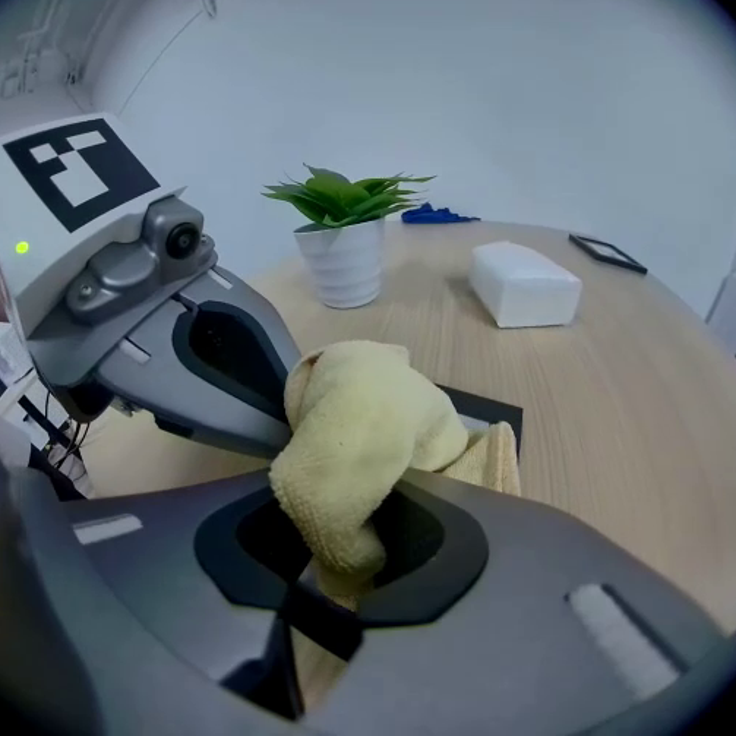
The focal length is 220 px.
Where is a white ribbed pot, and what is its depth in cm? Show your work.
Pixel: (346, 269)
Endpoints: (309, 268), (382, 262)
Span in the image = sqrt((382 - 309)^2 + (268 - 262)^2) = 73 px
True span: about 8.4 cm
Distance from the camera = focal length * true span / span in the image = 220 * 8.4 / 73 = 25.3 cm
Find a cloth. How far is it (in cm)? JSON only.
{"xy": [356, 441], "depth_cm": 7.2}
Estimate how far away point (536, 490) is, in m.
0.088
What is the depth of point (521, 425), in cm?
11.1
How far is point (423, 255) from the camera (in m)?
0.402
